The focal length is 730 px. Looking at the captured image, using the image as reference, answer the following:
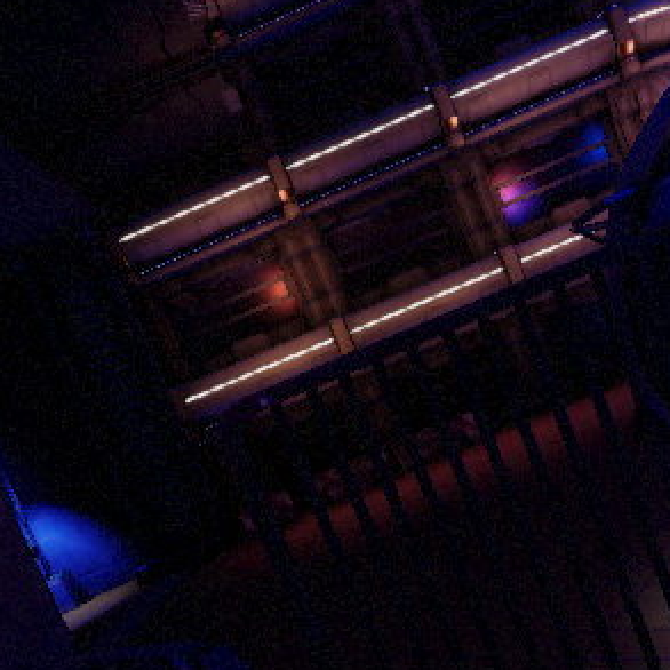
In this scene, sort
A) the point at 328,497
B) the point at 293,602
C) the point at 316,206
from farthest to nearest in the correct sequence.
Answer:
1. the point at 316,206
2. the point at 328,497
3. the point at 293,602

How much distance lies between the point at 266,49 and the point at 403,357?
370 inches

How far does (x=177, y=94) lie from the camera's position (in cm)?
1760

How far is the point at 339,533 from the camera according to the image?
48.9 ft

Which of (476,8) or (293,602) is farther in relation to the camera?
(476,8)

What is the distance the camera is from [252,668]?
8406mm

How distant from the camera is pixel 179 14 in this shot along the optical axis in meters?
14.7

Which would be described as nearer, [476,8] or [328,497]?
[328,497]

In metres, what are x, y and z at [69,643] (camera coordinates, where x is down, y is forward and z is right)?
(1.04, 2.31, -0.89)

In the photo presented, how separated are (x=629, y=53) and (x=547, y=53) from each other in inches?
87.4

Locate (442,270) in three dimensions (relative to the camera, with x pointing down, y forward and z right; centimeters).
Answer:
(-164, 2199, 313)

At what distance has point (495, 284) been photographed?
2087 cm

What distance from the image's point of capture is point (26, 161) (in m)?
15.9

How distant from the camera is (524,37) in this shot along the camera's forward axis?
2231 cm

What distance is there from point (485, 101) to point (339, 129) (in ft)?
13.3

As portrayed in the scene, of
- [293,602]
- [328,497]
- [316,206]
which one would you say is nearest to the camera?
[293,602]

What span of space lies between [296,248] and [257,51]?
5.47 metres

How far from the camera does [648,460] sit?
1086 centimetres

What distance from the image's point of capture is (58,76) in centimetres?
1492

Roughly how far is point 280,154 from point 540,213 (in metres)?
7.65

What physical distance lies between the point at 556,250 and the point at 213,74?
10.0 m

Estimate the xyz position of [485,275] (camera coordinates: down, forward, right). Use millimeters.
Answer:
(-1447, 20941, 4193)
